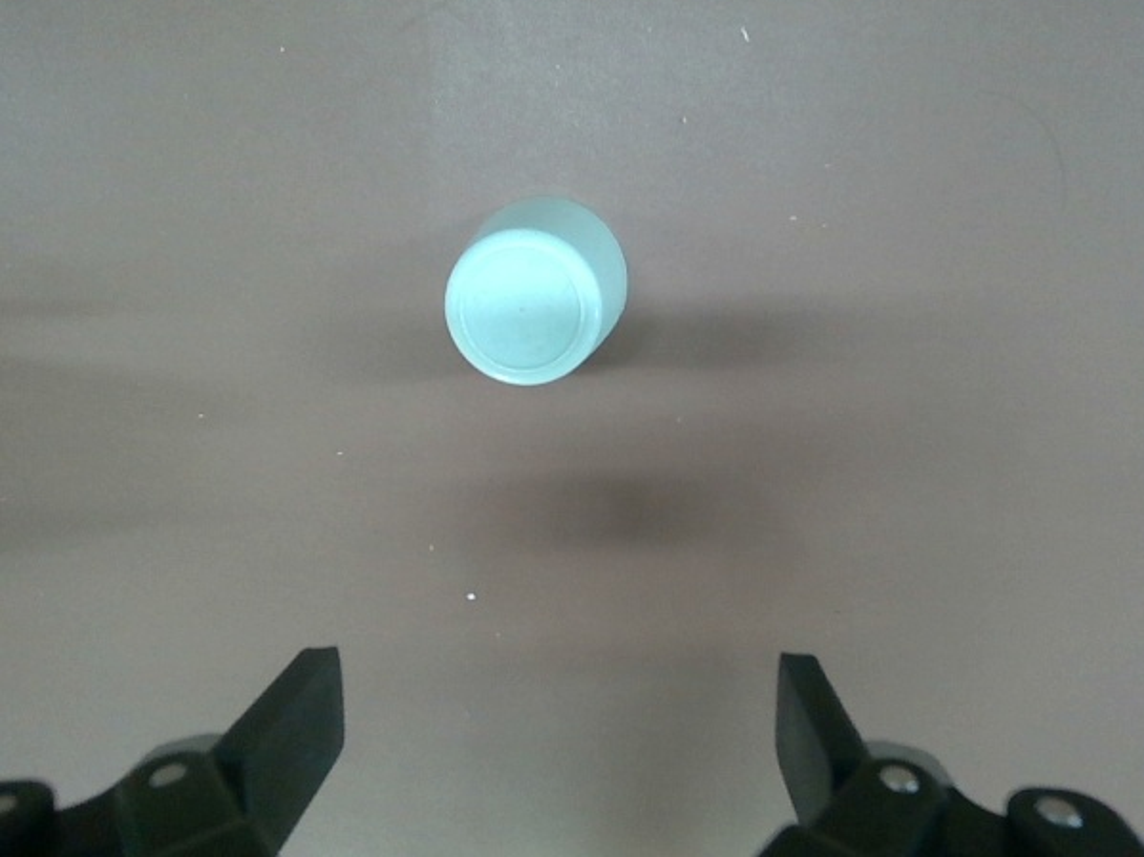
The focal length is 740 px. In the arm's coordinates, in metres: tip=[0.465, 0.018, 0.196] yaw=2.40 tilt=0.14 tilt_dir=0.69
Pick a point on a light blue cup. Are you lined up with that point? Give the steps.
Light blue cup: at (537, 292)
Where the gripper would land: (597, 420)
Offset right in the image ≈ -0.017 m
Offset up in the image ≈ 0.071 m
Image right, in the arm's axes = (cos(yaw), sin(yaw)) = (cos(2.40), sin(2.40)) = (-0.737, 0.675)
Image up, in the arm's axes = (-sin(yaw), cos(yaw)) = (-0.675, -0.737)
Move = offset right × image right + offset up × image up = -0.017 × (-0.737, 0.675) + 0.071 × (-0.675, -0.737) = (-0.035, -0.064) m
Goal = tip + move = (0.465, 0.018) + (-0.035, -0.064) = (0.430, -0.046) m
Length of the move = √((-0.035)² + (-0.064)²) = 0.073 m
Lined up (within 0.02 m)? 0.073 ≥ 0.02, so no
